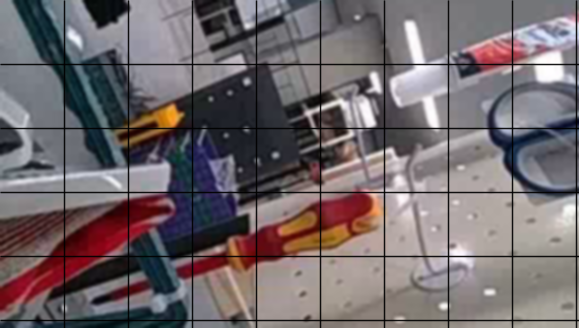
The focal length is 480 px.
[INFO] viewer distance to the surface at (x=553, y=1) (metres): 2.84
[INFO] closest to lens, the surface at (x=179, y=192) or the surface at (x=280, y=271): surface at (x=280, y=271)
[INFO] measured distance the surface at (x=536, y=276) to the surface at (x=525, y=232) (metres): 0.05
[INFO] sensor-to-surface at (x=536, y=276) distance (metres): 0.31
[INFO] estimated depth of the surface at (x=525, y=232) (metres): 0.35
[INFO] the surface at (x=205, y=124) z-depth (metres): 3.15
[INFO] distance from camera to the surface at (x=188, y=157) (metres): 2.54
